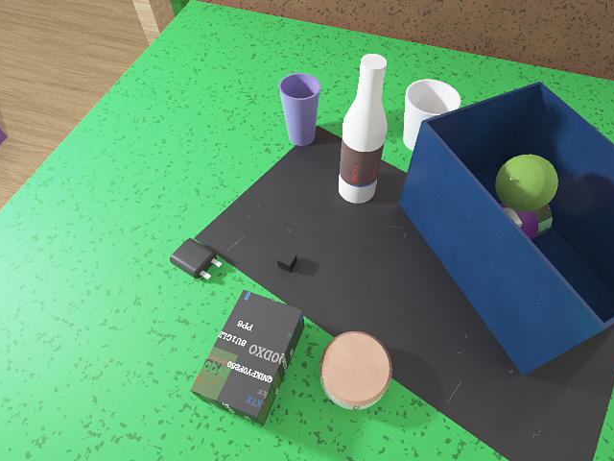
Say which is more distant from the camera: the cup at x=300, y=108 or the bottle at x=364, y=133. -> the cup
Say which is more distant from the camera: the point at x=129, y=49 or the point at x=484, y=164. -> the point at x=129, y=49
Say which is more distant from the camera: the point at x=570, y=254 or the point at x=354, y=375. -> the point at x=570, y=254
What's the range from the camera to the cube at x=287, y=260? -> 0.556 meters
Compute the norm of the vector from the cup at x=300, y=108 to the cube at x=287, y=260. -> 0.243 meters
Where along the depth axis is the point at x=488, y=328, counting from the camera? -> 0.514 meters
